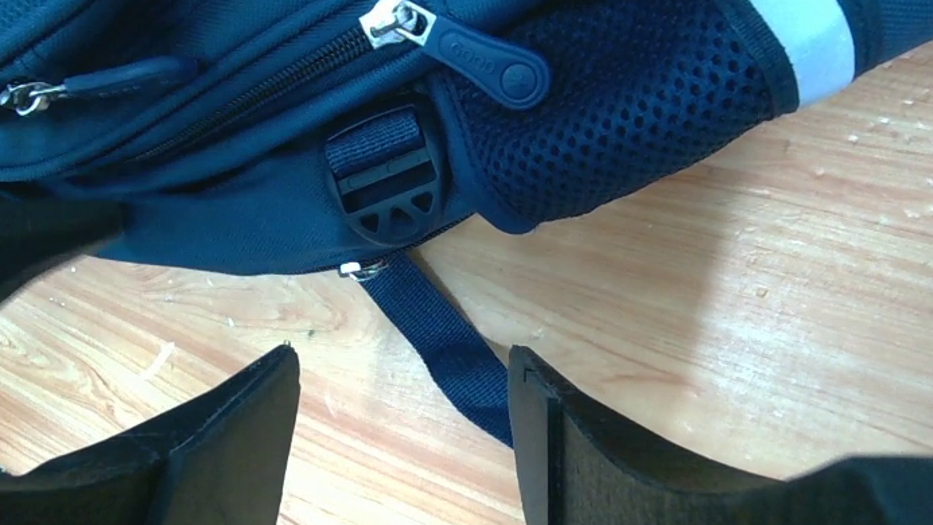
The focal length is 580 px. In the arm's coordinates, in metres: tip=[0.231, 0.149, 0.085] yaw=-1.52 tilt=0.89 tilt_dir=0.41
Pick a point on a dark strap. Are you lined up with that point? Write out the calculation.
Dark strap: at (439, 334)
Going straight down, the gripper lands at: (487, 327)
Offset right in the image ≈ -0.017 m
Offset up in the image ≈ -0.003 m
Image right, in the arm's axes = (cos(yaw), sin(yaw)) = (cos(-1.52), sin(-1.52)) = (0.051, -0.999)
Image up, in the arm's axes = (-sin(yaw), cos(yaw)) = (0.999, 0.051)
Move = offset right × image right + offset up × image up = -0.017 × (0.051, -0.999) + (-0.003) × (0.999, 0.051) = (-0.004, 0.017) m
Goal = tip + move = (0.231, 0.149) + (-0.004, 0.017) = (0.227, 0.166) m
Length of the move = √((-0.004)² + 0.017²) = 0.017 m
Lined up (within 0.02 m)? 0.017 < 0.02, so yes
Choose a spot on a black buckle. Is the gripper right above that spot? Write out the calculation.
Black buckle: at (385, 172)
Going straight down, the gripper lands at: (487, 327)
Offset right in the image ≈ -0.005 m
Offset up in the image ≈ 0.048 m
Image right, in the arm's axes = (cos(yaw), sin(yaw)) = (cos(-1.52), sin(-1.52)) = (0.051, -0.999)
Image up, in the arm's axes = (-sin(yaw), cos(yaw)) = (0.999, 0.051)
Move = offset right × image right + offset up × image up = -0.005 × (0.051, -0.999) + 0.048 × (0.999, 0.051) = (0.048, 0.007) m
Goal = tip + move = (0.231, 0.149) + (0.048, 0.007) = (0.279, 0.156) m
Length of the move = √(0.048² + 0.007²) = 0.049 m
Lined up (within 0.02 m)? 0.049 ≥ 0.02, so no
